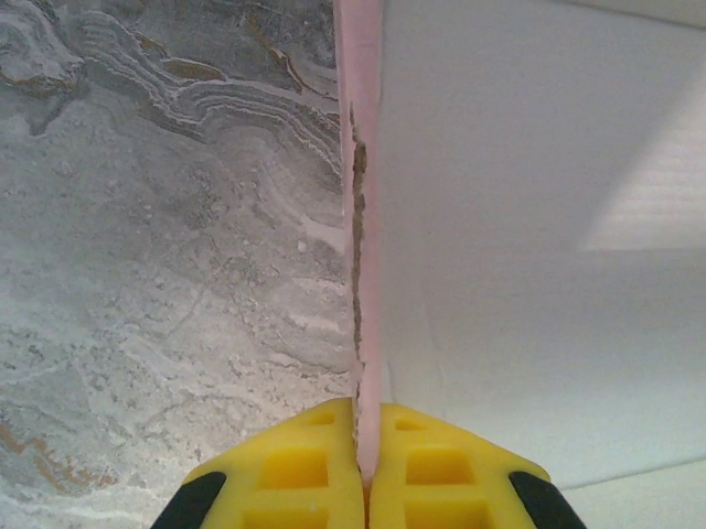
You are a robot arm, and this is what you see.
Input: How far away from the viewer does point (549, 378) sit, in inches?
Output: Roughly 5 in.
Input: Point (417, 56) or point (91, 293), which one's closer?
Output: Point (91, 293).
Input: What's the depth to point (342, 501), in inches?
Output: Roughly 2 in.
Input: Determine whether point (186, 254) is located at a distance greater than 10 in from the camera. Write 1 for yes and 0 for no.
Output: 0
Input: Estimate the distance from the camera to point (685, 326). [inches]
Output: Roughly 6 in.
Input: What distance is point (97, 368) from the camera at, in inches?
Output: Roughly 4 in.
